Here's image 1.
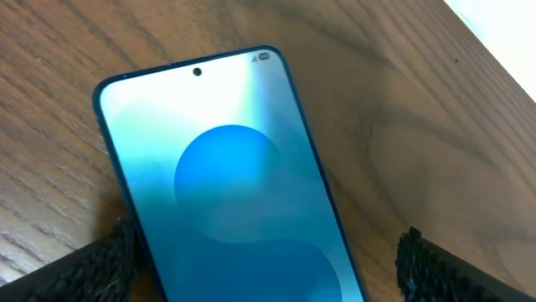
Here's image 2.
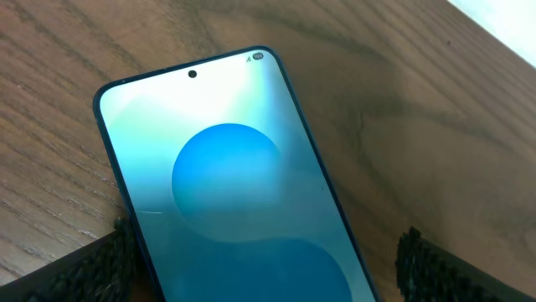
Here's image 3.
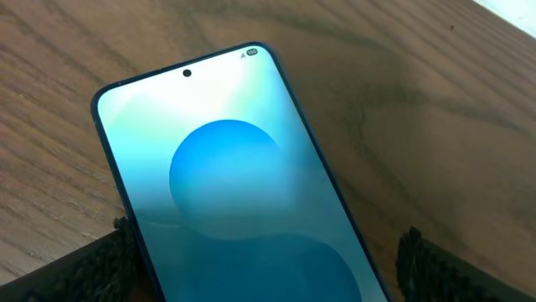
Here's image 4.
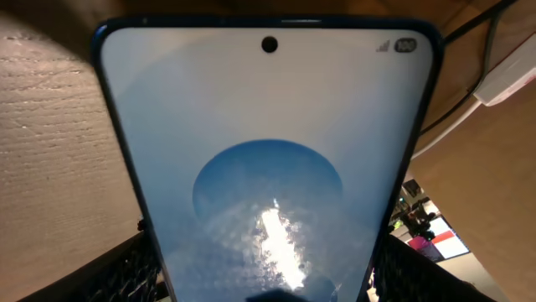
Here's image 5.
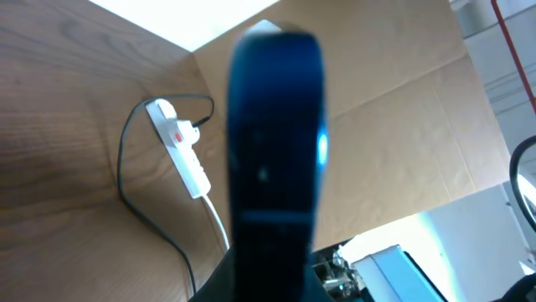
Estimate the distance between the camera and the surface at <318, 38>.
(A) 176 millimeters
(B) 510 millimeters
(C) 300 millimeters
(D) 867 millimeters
D

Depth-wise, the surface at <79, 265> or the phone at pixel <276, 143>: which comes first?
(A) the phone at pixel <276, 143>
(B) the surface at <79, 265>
A

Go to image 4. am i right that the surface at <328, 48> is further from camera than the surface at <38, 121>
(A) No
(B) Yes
A

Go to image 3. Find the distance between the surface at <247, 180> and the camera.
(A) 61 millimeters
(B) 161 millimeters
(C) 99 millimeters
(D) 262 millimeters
C

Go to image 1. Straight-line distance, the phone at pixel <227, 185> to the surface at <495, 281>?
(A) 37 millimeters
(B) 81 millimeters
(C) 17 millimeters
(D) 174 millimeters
B

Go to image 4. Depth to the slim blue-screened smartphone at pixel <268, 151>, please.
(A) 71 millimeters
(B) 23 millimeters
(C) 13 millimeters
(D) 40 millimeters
A

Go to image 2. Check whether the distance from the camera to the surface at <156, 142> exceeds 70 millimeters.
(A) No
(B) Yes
B

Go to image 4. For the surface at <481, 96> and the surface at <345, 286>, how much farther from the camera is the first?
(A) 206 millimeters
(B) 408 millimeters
A

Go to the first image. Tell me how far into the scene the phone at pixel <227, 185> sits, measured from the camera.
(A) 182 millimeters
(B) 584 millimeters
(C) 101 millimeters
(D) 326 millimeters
C

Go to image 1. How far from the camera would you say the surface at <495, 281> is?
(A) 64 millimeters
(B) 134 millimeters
A

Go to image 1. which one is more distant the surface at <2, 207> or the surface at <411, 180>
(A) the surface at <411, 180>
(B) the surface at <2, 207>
A

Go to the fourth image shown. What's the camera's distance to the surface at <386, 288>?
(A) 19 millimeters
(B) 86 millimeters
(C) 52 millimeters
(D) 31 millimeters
B

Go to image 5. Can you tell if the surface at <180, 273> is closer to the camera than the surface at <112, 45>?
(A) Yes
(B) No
A

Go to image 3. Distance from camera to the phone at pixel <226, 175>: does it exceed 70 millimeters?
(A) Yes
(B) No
A

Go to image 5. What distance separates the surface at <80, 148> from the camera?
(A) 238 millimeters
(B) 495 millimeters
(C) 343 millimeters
C

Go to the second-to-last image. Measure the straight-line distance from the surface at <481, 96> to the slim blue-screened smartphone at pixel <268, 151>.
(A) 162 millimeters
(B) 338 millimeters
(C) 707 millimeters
B

